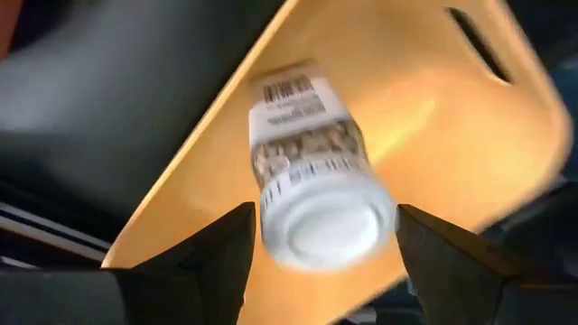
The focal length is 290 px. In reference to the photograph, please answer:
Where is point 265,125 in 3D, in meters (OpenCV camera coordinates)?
(-0.010, -0.016, 0.115)

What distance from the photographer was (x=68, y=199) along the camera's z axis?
215 mm

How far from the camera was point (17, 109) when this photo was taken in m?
0.170

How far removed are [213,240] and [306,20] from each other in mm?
124

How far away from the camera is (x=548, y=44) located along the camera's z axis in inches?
7.19

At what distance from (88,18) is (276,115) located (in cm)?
11.3

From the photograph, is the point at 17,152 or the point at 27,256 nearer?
the point at 17,152

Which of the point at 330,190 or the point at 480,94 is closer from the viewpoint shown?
the point at 330,190

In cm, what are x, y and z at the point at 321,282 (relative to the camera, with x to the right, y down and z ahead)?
(2.2, 8.3, 20.8)

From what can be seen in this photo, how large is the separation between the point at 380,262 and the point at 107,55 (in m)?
0.198

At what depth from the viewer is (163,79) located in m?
0.169

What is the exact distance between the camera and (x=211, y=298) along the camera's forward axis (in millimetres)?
66

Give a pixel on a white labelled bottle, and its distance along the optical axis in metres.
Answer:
[312,171], 0.089 metres

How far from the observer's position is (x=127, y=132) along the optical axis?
18.7 centimetres

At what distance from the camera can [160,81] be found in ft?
0.556

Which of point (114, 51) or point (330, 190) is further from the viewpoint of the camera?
point (114, 51)

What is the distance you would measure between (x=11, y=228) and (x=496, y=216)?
1.047 feet

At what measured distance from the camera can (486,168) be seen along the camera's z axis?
0.509ft
